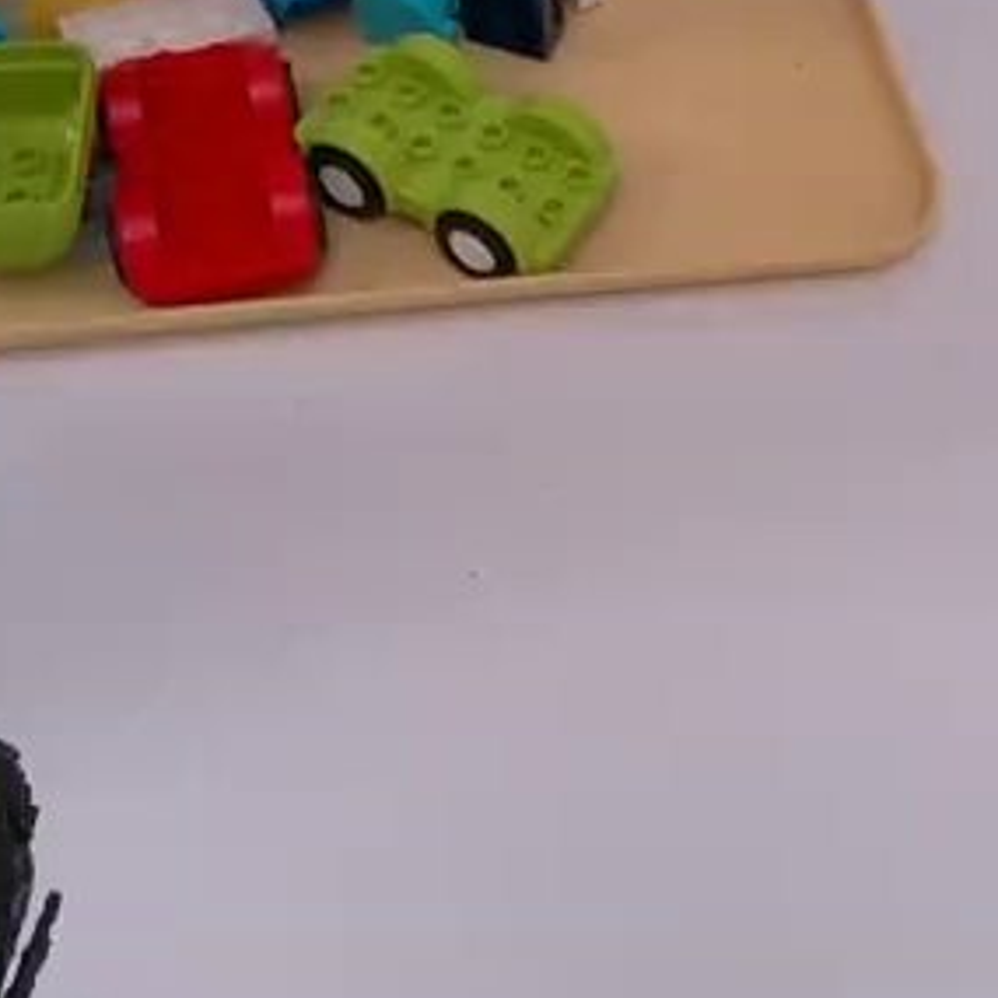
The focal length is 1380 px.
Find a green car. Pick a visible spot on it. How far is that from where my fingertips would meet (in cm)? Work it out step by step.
Where the fingertips would meet: pixel (693, 807), depth ≈ 9.5 cm
Green car: pixel (506, 180), depth ≈ 43.2 cm
Forward = object depth − fingertip depth = 43.2 − 9.5 = 33.7 cm
Right of the fingertips ≈ -5.6 cm
Down from the fingertips ≈ -7.4 cm
Distance = √(forward² + right² + down²) = √(33.7² + (-5.6)² + (-7.4)²) = 35.0 cm
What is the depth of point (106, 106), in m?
0.427
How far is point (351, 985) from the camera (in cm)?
31.7
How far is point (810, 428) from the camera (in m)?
0.420
